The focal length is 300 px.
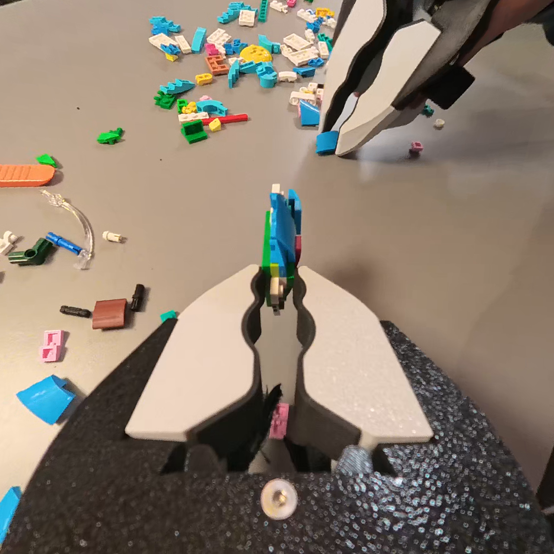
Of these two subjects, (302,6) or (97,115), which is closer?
(97,115)

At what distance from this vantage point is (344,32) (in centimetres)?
21.4

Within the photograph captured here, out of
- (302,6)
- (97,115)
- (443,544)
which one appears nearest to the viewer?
(443,544)

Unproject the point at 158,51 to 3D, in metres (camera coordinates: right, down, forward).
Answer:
(-0.114, -0.216, 0.302)

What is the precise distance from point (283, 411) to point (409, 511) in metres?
0.11

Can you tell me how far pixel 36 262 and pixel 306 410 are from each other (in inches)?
7.45

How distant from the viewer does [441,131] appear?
27.9 centimetres

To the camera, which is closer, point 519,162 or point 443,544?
point 443,544

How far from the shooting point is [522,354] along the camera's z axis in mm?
179

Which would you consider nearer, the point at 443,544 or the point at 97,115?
the point at 443,544

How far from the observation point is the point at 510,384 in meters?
0.17

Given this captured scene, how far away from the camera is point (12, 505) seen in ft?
0.39

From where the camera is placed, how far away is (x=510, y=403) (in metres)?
0.16

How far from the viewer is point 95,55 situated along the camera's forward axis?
289 mm

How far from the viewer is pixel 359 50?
209 millimetres

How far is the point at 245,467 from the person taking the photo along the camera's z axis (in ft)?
0.45

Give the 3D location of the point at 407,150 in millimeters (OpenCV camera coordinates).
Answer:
(112, -106, 262)

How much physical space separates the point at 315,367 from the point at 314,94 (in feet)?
0.94

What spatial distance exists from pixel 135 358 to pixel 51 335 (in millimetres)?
116

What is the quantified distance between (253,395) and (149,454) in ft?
0.08

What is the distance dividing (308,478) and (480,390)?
16.3 centimetres

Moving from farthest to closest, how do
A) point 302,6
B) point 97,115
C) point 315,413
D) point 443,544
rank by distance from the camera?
point 302,6 > point 97,115 > point 315,413 > point 443,544

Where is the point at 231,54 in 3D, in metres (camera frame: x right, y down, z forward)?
(-0.045, -0.218, 0.310)
